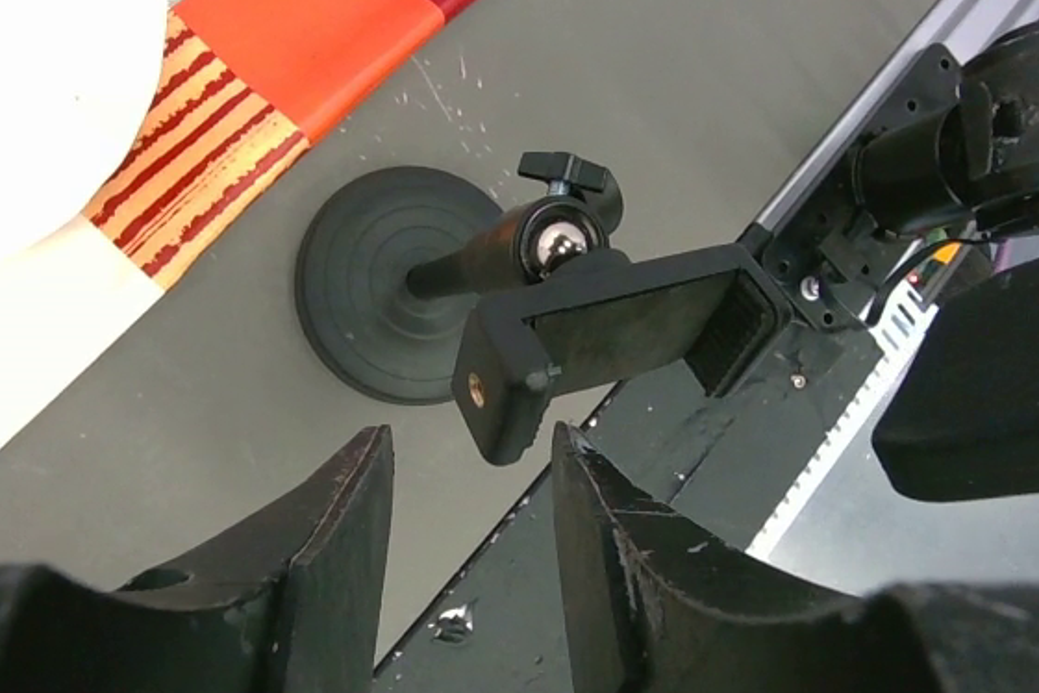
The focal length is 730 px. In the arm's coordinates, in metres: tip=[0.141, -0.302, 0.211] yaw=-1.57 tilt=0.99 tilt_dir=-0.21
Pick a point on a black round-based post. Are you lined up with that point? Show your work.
Black round-based post: at (388, 340)
Spot straight below the gripper: (463, 443)
Gap right in the image ≈ 0.016 m (as if seen from straight overhead; perspective puts the point's pixel left of the landing spot)
Gap up in the image ≈ 0.041 m
Image right, in the arm's axes = (cos(yaw), sin(yaw)) = (cos(-1.57), sin(-1.57)) = (0.001, -1.000)
Image up, in the arm's axes = (-sin(yaw), cos(yaw)) = (1.000, 0.001)
Move = gap right × image right + gap up × image up = 0.016 × (0.001, -1.000) + 0.041 × (1.000, 0.001) = (0.041, -0.016) m
New position = tip + move = (0.141, -0.302) + (0.041, -0.016) = (0.182, -0.318) m
Distance to move = √(0.041² + (-0.016)²) = 0.044 m
Lined up (within 0.02 m)? 0.044 ≥ 0.02, so no
